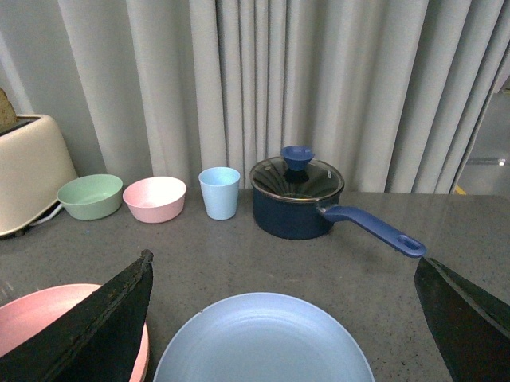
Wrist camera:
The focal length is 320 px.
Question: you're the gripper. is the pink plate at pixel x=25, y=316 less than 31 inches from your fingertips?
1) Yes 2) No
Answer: 1

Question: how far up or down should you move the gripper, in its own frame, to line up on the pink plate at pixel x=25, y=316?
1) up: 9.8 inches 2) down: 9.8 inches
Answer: 2

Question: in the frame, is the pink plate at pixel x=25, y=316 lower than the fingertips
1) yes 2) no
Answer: 1

